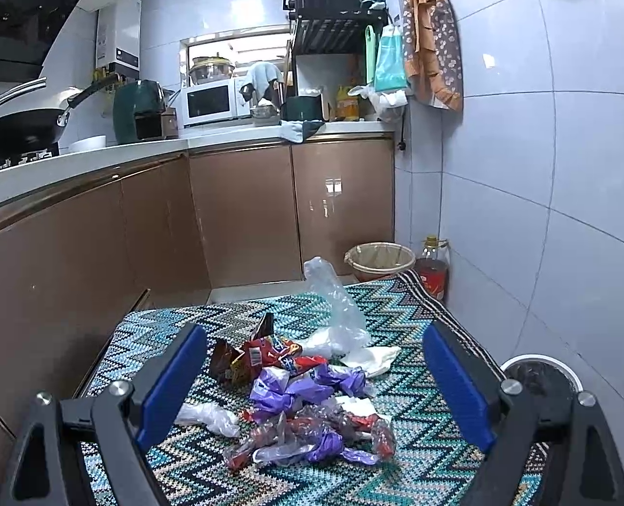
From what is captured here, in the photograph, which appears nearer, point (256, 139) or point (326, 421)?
point (326, 421)

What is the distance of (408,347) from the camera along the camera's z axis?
0.42 meters

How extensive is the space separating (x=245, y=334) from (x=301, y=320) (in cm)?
9.8

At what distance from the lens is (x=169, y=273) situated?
92.2cm

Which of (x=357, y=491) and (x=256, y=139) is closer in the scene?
(x=357, y=491)

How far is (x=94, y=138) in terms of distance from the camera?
2.990ft

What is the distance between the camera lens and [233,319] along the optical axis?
514 mm

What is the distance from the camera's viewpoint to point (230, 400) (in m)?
0.35

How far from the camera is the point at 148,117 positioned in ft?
3.74

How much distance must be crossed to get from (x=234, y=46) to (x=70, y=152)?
124.7 cm

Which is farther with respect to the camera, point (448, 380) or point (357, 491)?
point (357, 491)

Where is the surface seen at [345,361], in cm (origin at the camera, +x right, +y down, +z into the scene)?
(4.6, 15.1, 39.7)

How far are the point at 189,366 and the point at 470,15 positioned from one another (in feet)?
3.79

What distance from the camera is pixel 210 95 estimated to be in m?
1.54

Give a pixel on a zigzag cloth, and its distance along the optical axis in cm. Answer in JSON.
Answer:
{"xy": [319, 499], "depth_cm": 21.8}

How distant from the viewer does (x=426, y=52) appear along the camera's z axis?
86.2 centimetres

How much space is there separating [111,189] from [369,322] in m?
0.63

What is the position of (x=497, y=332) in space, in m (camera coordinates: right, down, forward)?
(0.632, 0.279, 0.860)
